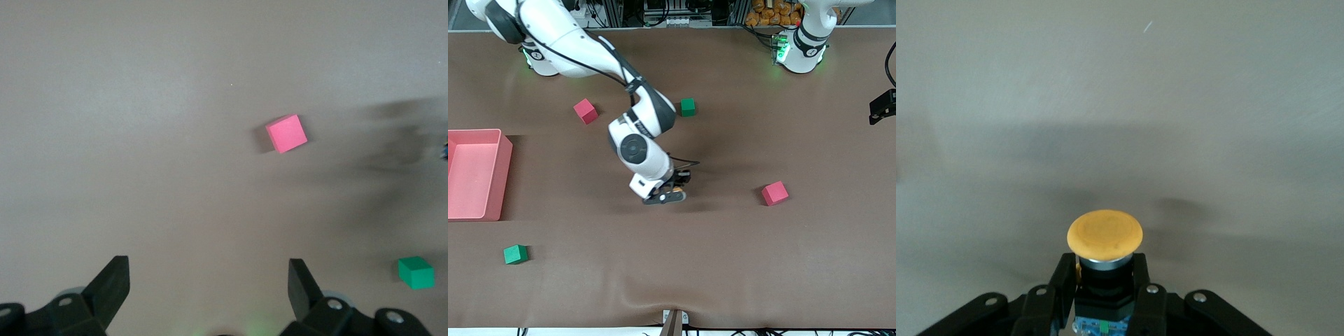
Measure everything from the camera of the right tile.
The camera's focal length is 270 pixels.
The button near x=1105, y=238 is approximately 40 mm in width.
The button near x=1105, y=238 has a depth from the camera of 138 mm.
